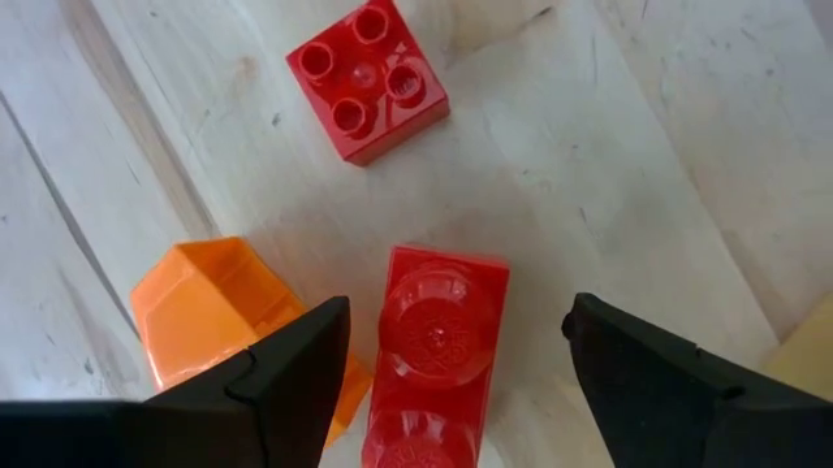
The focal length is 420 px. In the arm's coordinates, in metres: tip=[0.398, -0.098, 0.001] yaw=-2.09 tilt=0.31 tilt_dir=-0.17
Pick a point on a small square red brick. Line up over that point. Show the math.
Small square red brick: at (367, 78)
Where the gripper would land: (459, 311)
Gap right in the image ≈ -0.023 m
Gap up in the image ≈ 0.060 m
Image right, in the arm's axes = (cos(yaw), sin(yaw)) = (cos(-2.09), sin(-2.09)) = (-0.496, -0.868)
Image up, in the arm's axes = (-sin(yaw), cos(yaw)) = (0.868, -0.496)
Move = gap right × image right + gap up × image up = -0.023 × (-0.496, -0.868) + 0.060 × (0.868, -0.496) = (0.063, -0.010) m
Goal = tip + move = (0.398, -0.098) + (0.063, -0.010) = (0.461, -0.108) m
Length of the move = √(0.063² + (-0.010)²) = 0.064 m
Lined up before the move (within 0.02 m)? 0.064 ≥ 0.02, so no
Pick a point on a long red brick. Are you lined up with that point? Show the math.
Long red brick: at (436, 351)
Where the gripper would land: (459, 311)
Gap right in the image ≈ -0.004 m
Gap up in the image ≈ -0.005 m
Image right, in the arm's axes = (cos(yaw), sin(yaw)) = (cos(-2.09), sin(-2.09)) = (-0.496, -0.868)
Image up, in the arm's axes = (-sin(yaw), cos(yaw)) = (0.868, -0.496)
Move = gap right × image right + gap up × image up = -0.004 × (-0.496, -0.868) + (-0.005) × (0.868, -0.496) = (-0.002, 0.006) m
Goal = tip + move = (0.398, -0.098) + (-0.002, 0.006) = (0.396, -0.092) m
Length of the move = √((-0.002)² + 0.006²) = 0.006 m
Lined up (within 0.02 m)? 0.006 < 0.02, so yes
